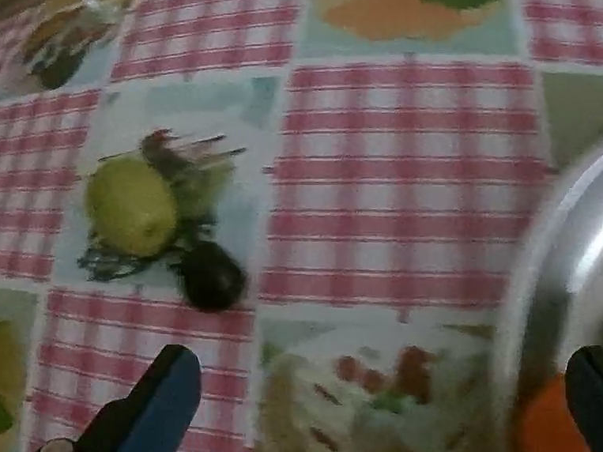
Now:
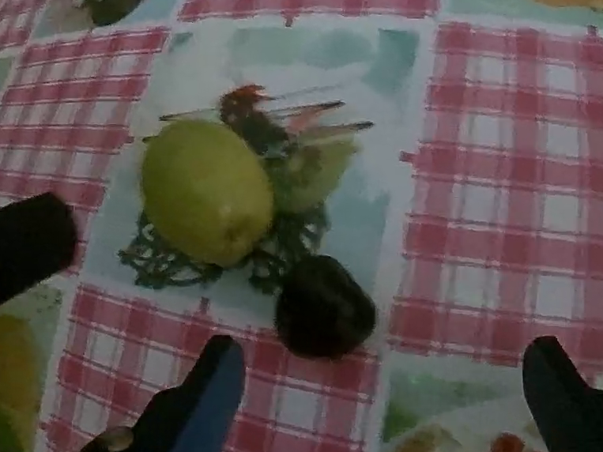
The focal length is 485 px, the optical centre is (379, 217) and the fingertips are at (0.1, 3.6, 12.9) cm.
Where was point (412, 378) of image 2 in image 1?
[277, 322]
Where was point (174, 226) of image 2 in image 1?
[113, 235]
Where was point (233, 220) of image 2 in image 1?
[150, 224]
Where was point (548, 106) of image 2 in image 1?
[372, 120]
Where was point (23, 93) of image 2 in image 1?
out of view
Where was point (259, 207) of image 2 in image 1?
[168, 215]
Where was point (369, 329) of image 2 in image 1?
[246, 291]
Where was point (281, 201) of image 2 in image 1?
[184, 211]
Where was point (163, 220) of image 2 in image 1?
[106, 232]
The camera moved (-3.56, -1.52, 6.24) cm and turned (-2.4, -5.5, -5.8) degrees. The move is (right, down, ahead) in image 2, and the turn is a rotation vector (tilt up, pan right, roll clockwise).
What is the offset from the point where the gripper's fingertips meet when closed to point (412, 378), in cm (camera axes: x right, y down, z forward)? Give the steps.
In image 1: (277, 322)
Lens distortion: too large to triangulate
Estimated depth ~ 13.3 cm
Right of the camera ~ 1.0 cm
Down from the camera ~ 4.6 cm
From the fingertips = (right, down, depth) - fingertips = (1.0, 4.6, 13.3) - (0.1, 3.6, 12.9) = (0.9, 1.0, 0.4) cm
Would the fingertips close on that exact spot? maybe
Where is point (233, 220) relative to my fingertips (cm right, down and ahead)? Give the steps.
In image 1: (150, 224)
Lens distortion: too large to triangulate
Estimated depth ~ 13.1 cm
Right of the camera ~ -4.1 cm
Down from the camera ~ 0.1 cm
From the fingertips = (right, down, depth) - fingertips = (-4.1, 0.1, 13.1) - (0.1, 3.6, 12.9) = (-4.2, -3.5, 0.2) cm
Would the fingertips close on that exact spot? no
